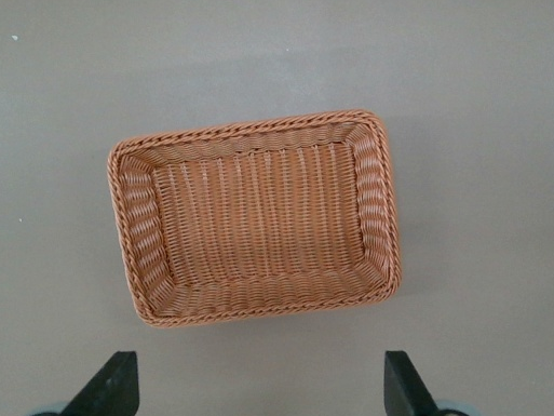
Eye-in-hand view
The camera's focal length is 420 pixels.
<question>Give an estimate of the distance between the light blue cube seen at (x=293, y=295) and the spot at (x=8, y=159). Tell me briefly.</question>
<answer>No light blue cube in view, so I can't say.</answer>
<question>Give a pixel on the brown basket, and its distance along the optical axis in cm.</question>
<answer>(x=384, y=209), 50.1cm</answer>
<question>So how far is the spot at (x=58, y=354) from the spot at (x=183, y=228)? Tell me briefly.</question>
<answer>The distance separating the spot at (x=58, y=354) and the spot at (x=183, y=228) is roughly 27.1cm.</answer>
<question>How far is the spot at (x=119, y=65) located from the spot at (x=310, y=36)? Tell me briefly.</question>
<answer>The spot at (x=119, y=65) and the spot at (x=310, y=36) are 25.3cm apart.</answer>
